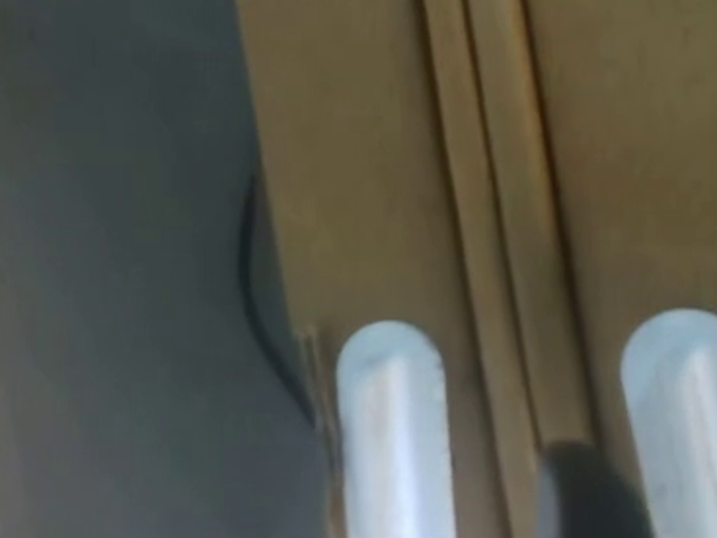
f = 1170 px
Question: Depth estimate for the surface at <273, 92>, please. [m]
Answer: I'd estimate 0.174m.

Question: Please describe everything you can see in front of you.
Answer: Two pale, shiny, round-ended fingers reach up from the bottom of the view, with a dark blurry shape between them. Behind them is a brown, cardboard-like surface with raised strips or folds running along it. To the left is a plain dark grey surface, with a thin dark curved line beside the brown edge.

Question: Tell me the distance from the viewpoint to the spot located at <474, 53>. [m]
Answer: About 0.164m from the camera.

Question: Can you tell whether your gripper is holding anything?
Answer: Nothing is clearly held.

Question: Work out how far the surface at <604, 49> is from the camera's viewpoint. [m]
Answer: Estimated at 0.159m.

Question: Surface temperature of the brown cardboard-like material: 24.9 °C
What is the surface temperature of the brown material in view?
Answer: The brown material's surface temperature is 24.9 °C.

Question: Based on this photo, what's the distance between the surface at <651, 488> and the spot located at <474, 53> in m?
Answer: Approximately 0.063m.

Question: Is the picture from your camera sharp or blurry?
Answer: Rather blurry and soft.

